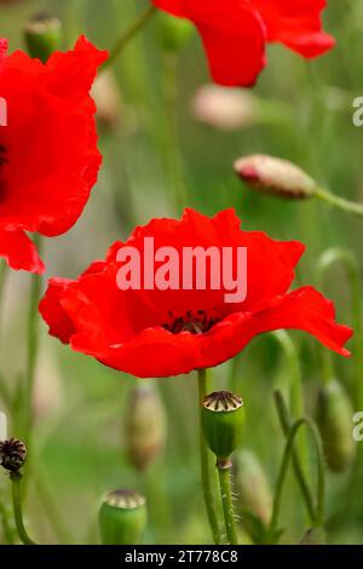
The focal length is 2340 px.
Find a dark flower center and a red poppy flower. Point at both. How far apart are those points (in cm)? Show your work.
Dark flower center: pixel (191, 322), depth: about 53.1 cm
Red poppy flower: pixel (185, 311), depth: about 53.5 cm
Difference in the image plane: about 0.3 cm
Depth difference = 53.5 - 53.1 = 0.4 cm
Distance = sqrt(difference in the image plane^2 + depth difference^2) = sqrt(0.3^2 + 0.4^2) = 0.5 cm
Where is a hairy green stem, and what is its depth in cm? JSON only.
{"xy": [207, 465], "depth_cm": 50.7}
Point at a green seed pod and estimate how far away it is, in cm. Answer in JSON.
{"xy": [335, 426], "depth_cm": 59.3}
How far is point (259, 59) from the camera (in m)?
0.542
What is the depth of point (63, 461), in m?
0.790
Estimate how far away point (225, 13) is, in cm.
53.9
